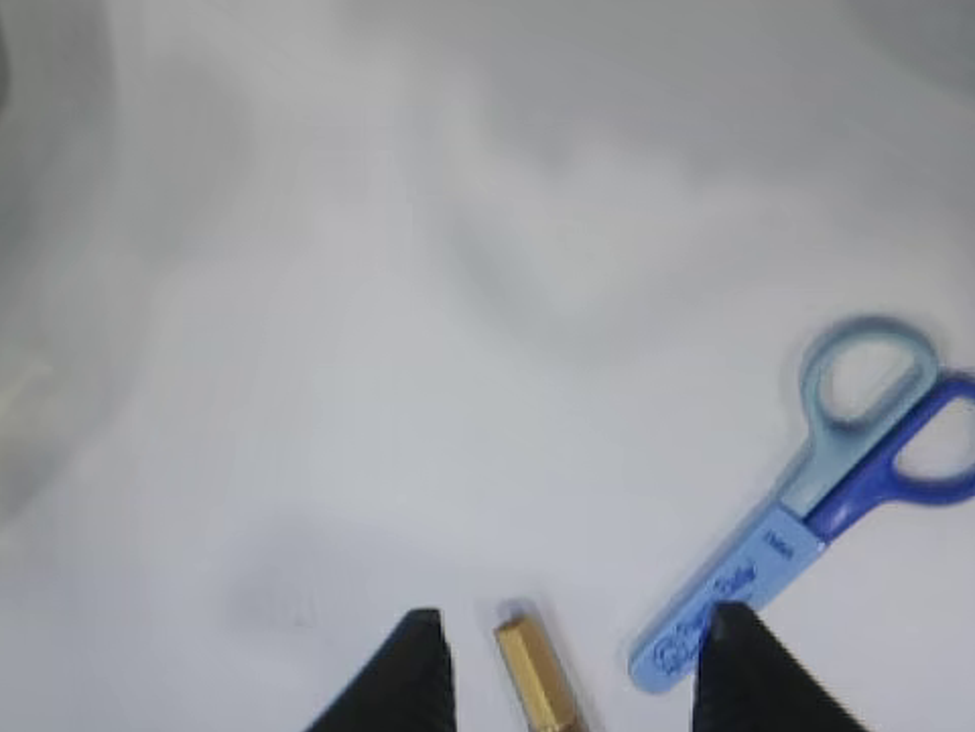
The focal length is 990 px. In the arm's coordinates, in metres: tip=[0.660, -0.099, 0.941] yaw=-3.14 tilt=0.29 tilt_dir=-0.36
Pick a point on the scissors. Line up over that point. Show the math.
Scissors: at (846, 474)
Where the gripper would land: (711, 349)
Offset right in the image ≈ 0.036 m
Offset up in the image ≈ -0.028 m
Image right, in the arm's axes = (cos(yaw), sin(yaw)) = (cos(-3.14), sin(-3.14)) = (-1.000, -0.002)
Image up, in the arm's axes = (-sin(yaw), cos(yaw)) = (0.002, -1.000)
Move = offset right * image right + offset up * image up = 0.036 * (-1.000, -0.002) + (-0.028) * (0.002, -1.000) = (-0.036, 0.028) m
Target = tip + move = (0.660, -0.099) + (-0.036, 0.028) = (0.624, -0.071) m
Distance to move = sqrt((-0.036)^2 + 0.028^2) = 0.046 m
Lined up to begin with (within 0.02 m)? 0.046 >= 0.02, so no
